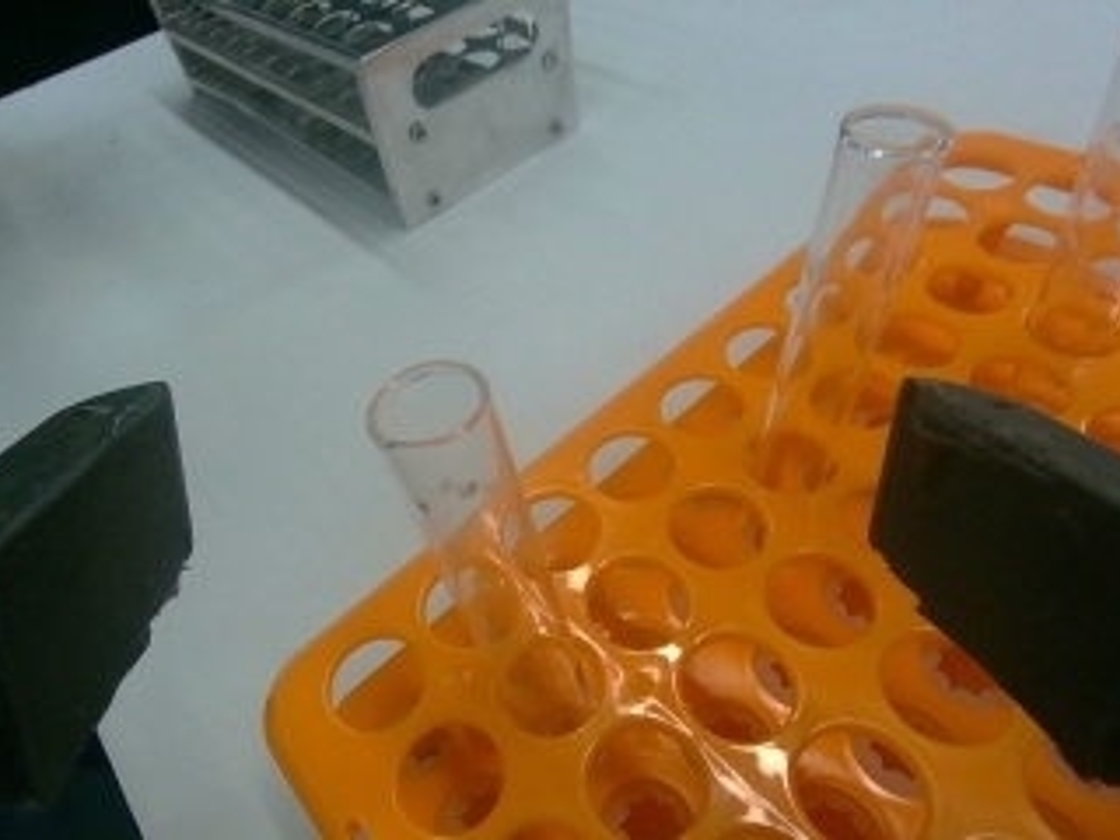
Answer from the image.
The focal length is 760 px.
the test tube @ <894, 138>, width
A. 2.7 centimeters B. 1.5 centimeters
B

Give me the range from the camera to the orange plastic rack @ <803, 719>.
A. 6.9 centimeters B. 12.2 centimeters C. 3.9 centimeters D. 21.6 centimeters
B

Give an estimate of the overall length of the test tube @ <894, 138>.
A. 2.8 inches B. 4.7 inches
A

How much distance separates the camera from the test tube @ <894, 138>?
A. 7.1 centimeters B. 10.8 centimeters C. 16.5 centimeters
B

